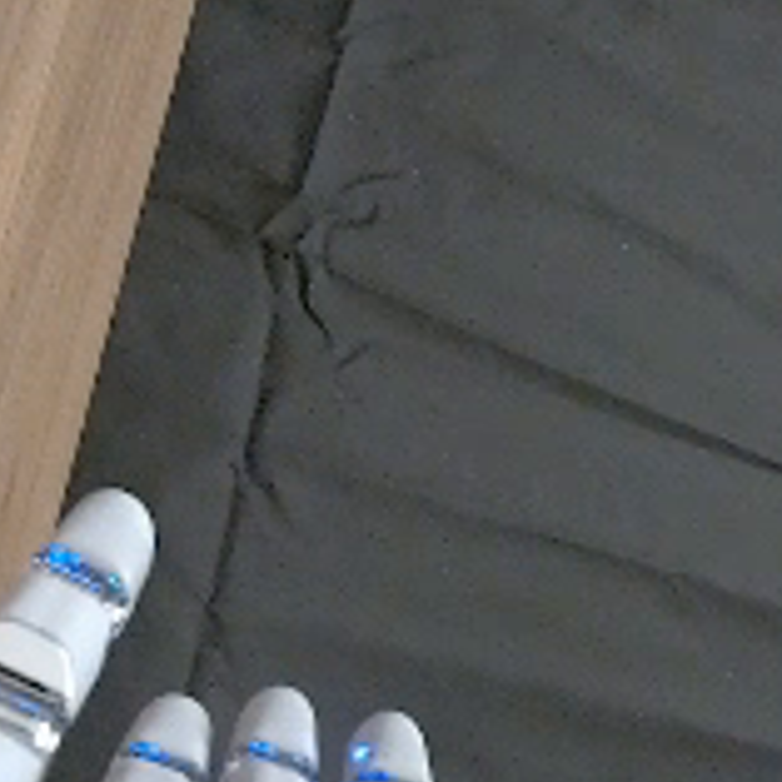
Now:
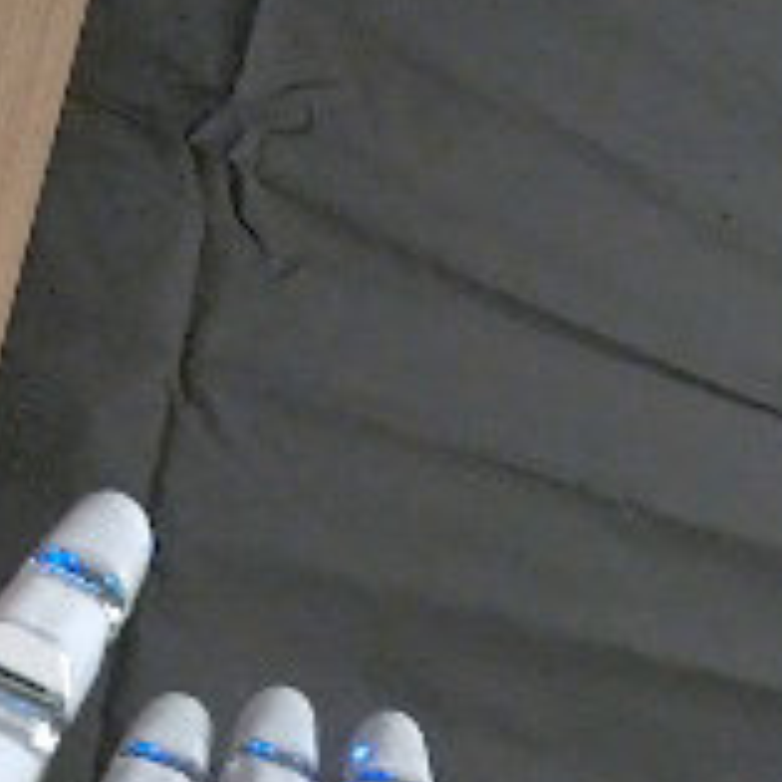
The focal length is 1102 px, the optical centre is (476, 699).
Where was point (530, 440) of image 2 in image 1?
[586, 517]
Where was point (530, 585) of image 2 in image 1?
[586, 659]
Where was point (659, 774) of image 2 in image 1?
out of view
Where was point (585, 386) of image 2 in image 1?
[641, 462]
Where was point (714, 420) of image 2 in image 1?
[770, 495]
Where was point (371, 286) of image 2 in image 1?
[431, 369]
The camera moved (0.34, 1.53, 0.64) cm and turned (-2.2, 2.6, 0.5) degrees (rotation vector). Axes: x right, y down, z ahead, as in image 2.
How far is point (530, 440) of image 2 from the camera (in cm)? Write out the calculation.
In image 1: (586, 517)
Lens distortion: small, but non-square pixels can throw off triangulation
Depth by eye ≈ 67.7 cm
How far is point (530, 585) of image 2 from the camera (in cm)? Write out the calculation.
In image 1: (586, 659)
Lens distortion: small, but non-square pixels can throw off triangulation
Depth by eye ≈ 68.1 cm
